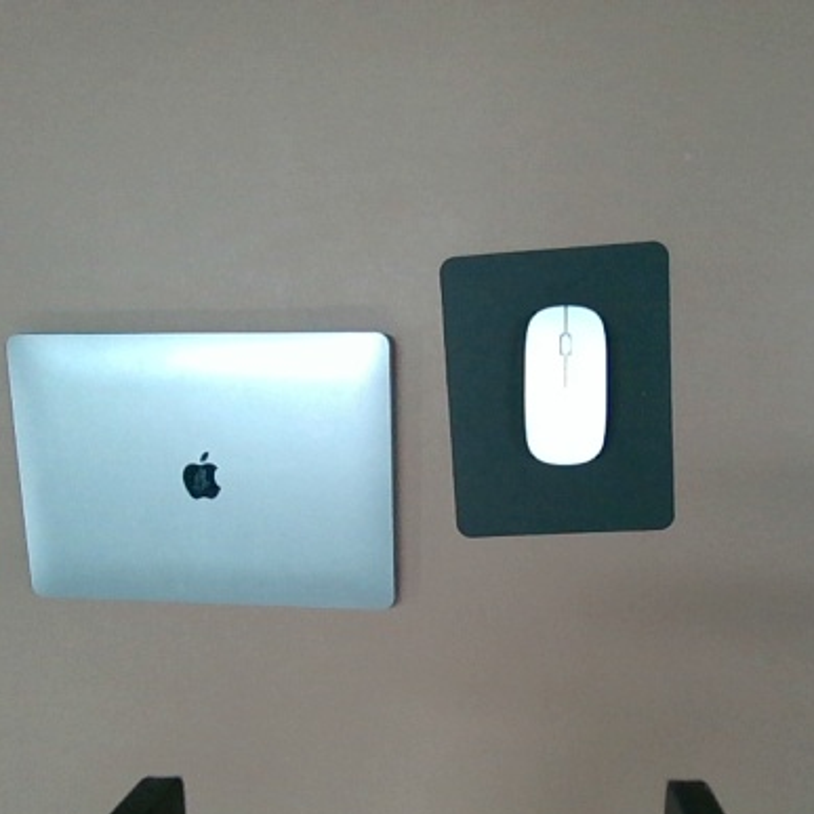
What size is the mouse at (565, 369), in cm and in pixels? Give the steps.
Actual size ≈ 11.4 cm
Edge pixels: (565, 306), (565, 463)
Size in pixels = 463 - 306 = 157 px
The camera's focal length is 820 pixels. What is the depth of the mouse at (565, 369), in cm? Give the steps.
Depth = focal length × actual size / size in pixels = 820 × 11.4 / 157 = 59.5 cm
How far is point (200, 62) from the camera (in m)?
0.585
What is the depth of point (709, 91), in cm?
55.5
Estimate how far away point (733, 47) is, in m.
0.549
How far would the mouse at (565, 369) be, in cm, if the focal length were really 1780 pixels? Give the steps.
Depth = focal length × actual size / size in pixels = 1780 × 11.4 / 157 = 129.2 cm
